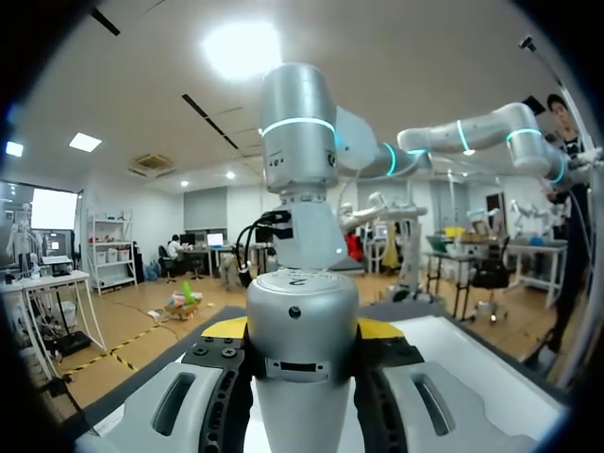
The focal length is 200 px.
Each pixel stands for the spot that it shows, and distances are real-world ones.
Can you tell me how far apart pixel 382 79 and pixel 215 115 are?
7.015 ft

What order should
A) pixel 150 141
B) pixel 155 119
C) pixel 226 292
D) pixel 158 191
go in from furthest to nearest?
pixel 158 191, pixel 226 292, pixel 150 141, pixel 155 119

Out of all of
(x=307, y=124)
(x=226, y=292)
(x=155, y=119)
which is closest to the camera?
(x=307, y=124)

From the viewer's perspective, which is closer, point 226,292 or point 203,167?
point 226,292

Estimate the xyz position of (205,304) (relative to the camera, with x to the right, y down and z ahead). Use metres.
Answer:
(-1.537, 1.077, 2.626)

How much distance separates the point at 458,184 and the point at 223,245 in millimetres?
6467

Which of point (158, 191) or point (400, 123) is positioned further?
point (158, 191)

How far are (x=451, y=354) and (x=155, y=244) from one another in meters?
5.855

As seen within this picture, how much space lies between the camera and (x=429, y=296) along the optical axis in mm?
1663

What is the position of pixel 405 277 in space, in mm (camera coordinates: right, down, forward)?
(1073, 484, 1953)

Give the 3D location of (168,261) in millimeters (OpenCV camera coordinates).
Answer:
(-3368, 695, 4009)

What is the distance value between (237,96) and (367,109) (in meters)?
1.702

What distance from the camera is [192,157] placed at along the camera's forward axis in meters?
3.272

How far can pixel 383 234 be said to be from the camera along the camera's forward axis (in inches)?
198.96

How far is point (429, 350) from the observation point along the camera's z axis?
284 millimetres

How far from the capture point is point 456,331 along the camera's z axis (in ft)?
1.055

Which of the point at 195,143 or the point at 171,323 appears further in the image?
the point at 195,143

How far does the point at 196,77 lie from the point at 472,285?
3712 mm

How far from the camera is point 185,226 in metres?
4.903

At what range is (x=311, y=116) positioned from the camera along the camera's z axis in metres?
0.211

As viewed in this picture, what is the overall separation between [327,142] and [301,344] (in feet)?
0.714

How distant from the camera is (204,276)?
4.555 m

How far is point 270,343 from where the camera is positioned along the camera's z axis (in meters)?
0.076
